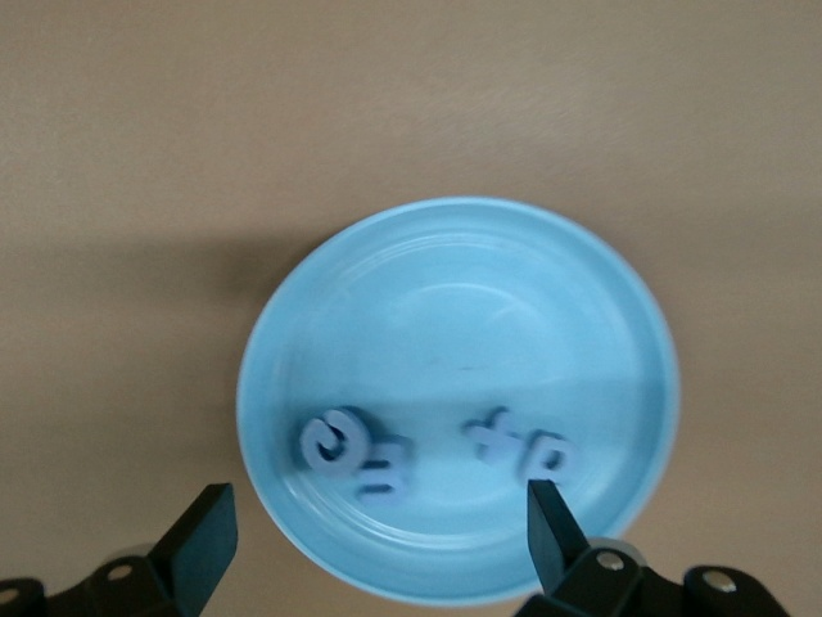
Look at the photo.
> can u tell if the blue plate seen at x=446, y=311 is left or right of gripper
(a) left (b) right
(b) right
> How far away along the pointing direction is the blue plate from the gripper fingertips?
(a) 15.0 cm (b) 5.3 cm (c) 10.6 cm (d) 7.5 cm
(d) 7.5 cm
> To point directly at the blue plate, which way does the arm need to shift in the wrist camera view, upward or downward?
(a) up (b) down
(a) up
